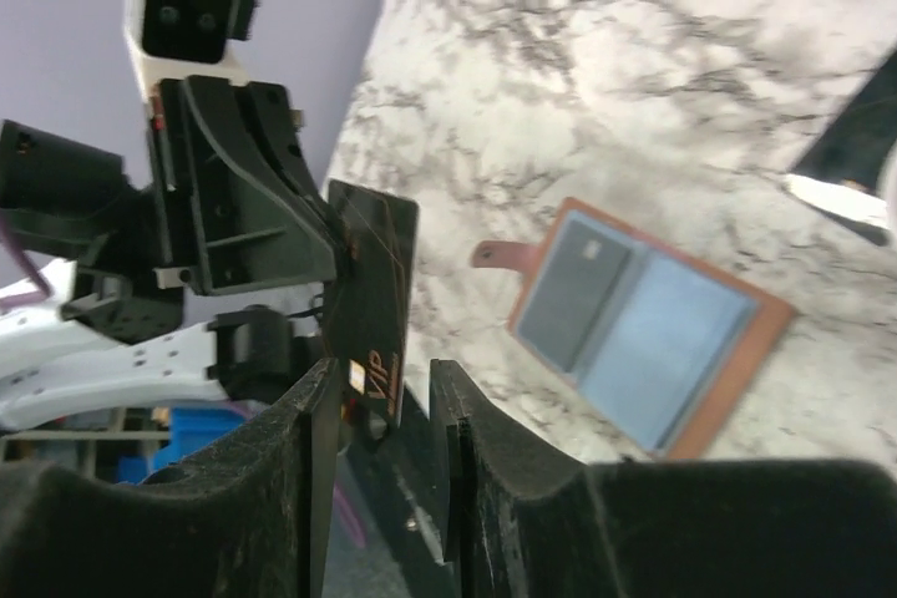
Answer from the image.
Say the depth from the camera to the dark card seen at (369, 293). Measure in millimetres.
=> 203 mm
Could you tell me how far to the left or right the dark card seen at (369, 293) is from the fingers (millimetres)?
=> 8 mm left
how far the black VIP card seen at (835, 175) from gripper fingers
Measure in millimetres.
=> 226 mm
